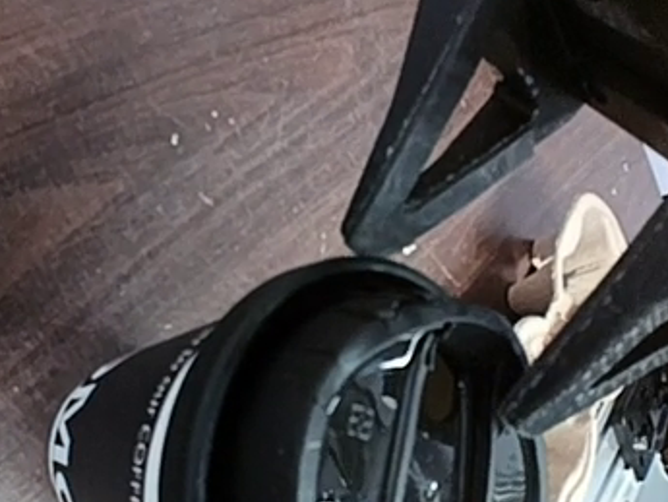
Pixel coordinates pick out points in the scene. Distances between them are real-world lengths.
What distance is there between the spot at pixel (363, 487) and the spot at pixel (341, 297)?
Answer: The 3D distance between the spot at pixel (363, 487) and the spot at pixel (341, 297) comes to 3.4 cm.
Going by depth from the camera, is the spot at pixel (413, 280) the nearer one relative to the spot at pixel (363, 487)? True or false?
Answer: false
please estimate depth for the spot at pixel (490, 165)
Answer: The camera depth at the spot at pixel (490, 165) is 16.3 cm.
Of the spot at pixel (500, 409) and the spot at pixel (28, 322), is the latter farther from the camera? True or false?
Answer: true
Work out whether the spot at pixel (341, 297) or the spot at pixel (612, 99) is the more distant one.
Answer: Of the two, the spot at pixel (341, 297) and the spot at pixel (612, 99), the farther is the spot at pixel (612, 99).
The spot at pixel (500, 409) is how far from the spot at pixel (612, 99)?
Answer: As the crow flies, the spot at pixel (612, 99) to the spot at pixel (500, 409) is 9.0 cm.
